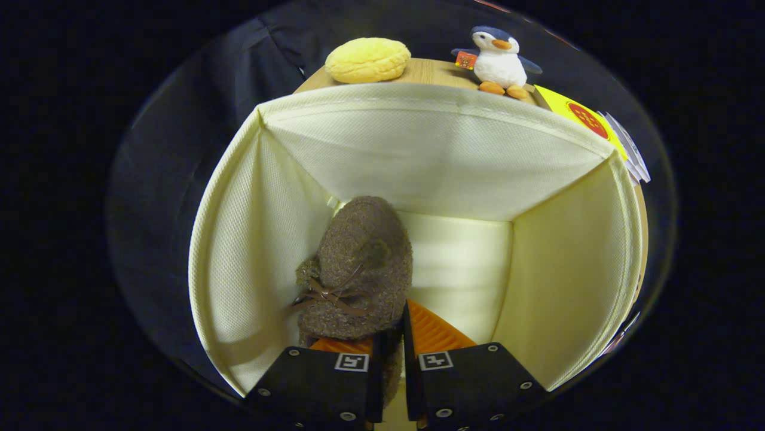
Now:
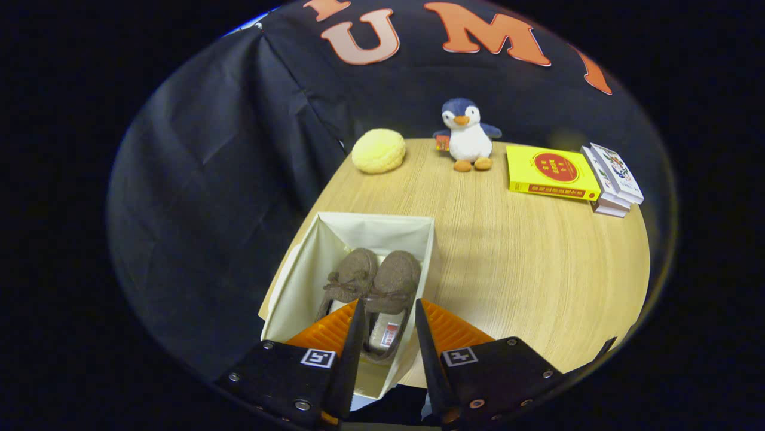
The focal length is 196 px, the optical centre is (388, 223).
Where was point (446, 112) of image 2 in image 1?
[481, 33]
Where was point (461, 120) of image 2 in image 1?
[502, 43]
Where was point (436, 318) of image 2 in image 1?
on the gripper
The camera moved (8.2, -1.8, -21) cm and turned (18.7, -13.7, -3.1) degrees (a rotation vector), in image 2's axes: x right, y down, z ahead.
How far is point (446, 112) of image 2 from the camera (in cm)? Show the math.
Same point in image 1: (481, 33)
Lens distortion: too large to triangulate
Depth by eye ~ 40.5 cm
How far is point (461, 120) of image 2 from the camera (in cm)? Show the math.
Same point in image 1: (502, 43)
Lens distortion: too large to triangulate
Depth by eye ~ 39.2 cm
